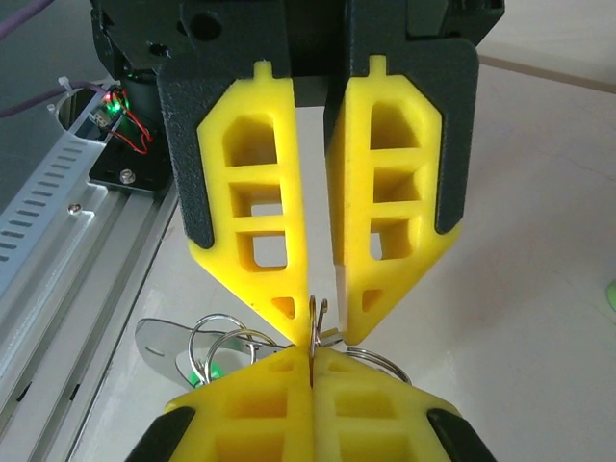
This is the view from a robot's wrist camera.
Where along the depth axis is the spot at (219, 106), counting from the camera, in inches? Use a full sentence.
In this image, the depth of the spot at (219, 106) is roughly 3.0in.
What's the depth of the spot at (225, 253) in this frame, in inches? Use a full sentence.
In camera coordinates, the spot at (225, 253) has a depth of 3.3in.
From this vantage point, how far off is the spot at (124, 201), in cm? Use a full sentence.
From the viewpoint of this photo, the spot at (124, 201) is 33.5cm away.
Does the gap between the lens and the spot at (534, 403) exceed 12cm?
yes
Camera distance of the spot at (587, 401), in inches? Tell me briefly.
The spot at (587, 401) is at a depth of 11.5in.
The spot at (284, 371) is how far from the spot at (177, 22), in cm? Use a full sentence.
In the real scene, the spot at (177, 22) and the spot at (284, 371) are separated by 7.8cm, point to point.
